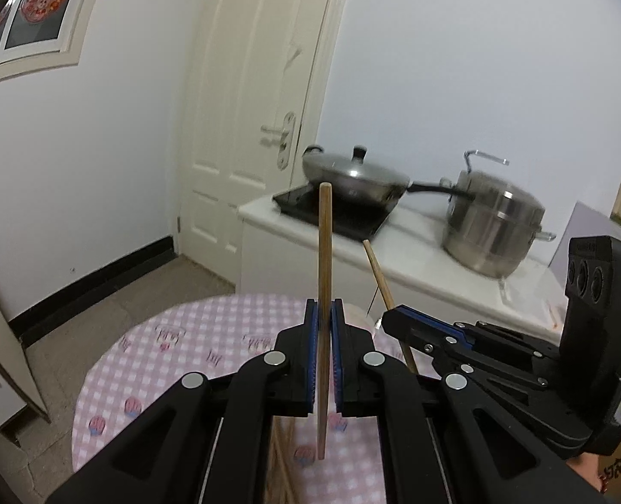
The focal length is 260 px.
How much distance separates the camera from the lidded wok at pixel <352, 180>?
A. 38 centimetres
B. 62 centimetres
B. 62 centimetres
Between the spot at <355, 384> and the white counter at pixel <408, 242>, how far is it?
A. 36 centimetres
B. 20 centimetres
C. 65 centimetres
C. 65 centimetres
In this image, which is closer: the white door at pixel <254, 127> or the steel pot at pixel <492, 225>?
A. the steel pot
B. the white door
A. the steel pot
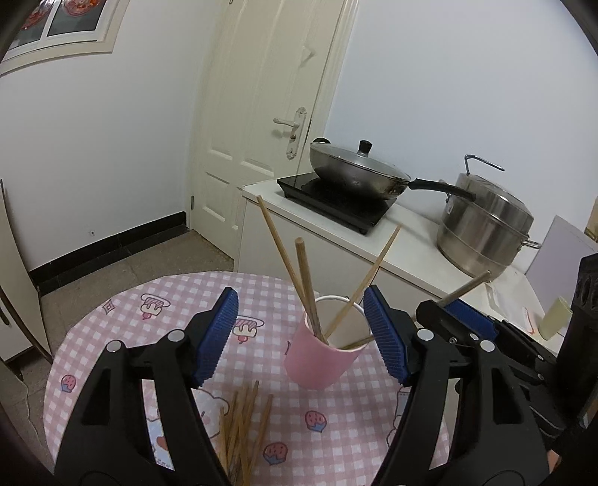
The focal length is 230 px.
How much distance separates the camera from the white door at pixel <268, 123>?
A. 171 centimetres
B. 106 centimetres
B. 106 centimetres
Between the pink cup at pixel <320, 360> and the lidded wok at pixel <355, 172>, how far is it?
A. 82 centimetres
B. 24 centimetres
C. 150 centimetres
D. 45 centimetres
D. 45 centimetres
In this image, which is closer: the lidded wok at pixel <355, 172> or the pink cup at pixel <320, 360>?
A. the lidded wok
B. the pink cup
B. the pink cup
